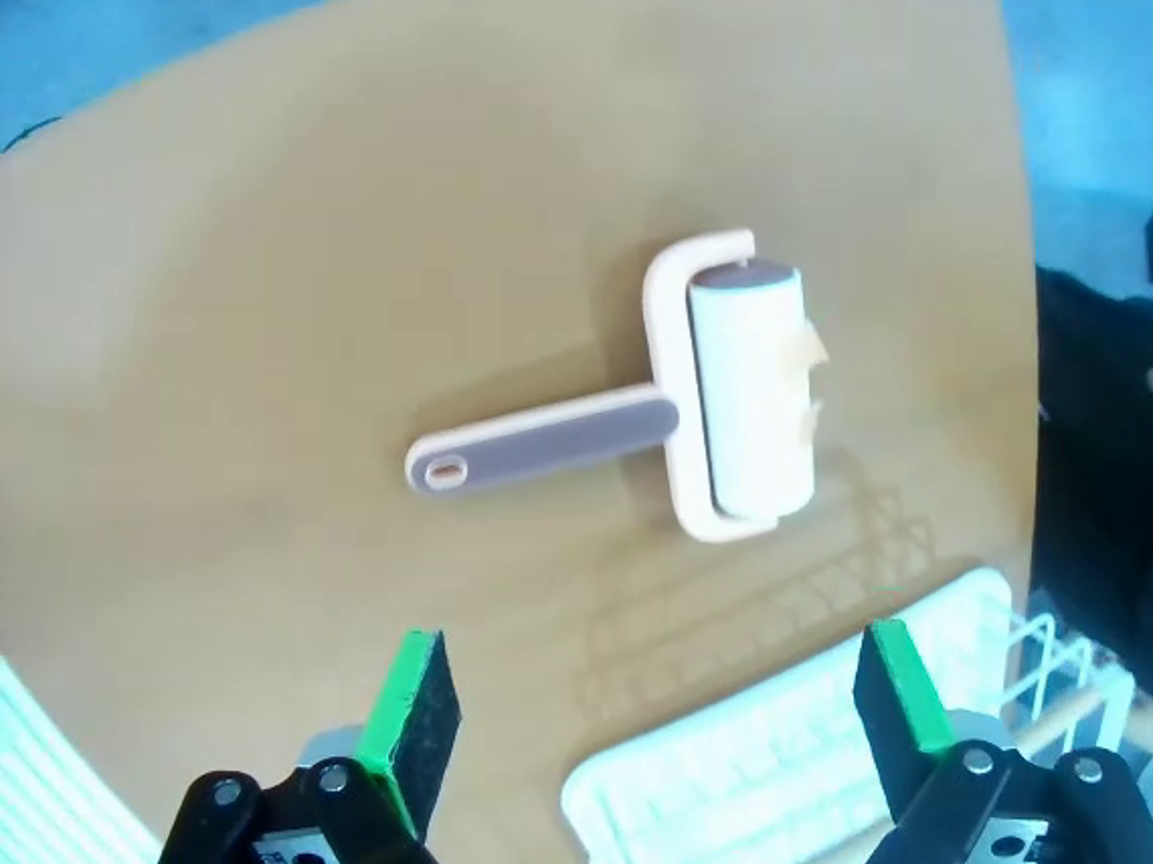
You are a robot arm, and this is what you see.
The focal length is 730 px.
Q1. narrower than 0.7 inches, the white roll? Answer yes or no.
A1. No.

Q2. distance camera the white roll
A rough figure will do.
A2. It's about 11 inches away.

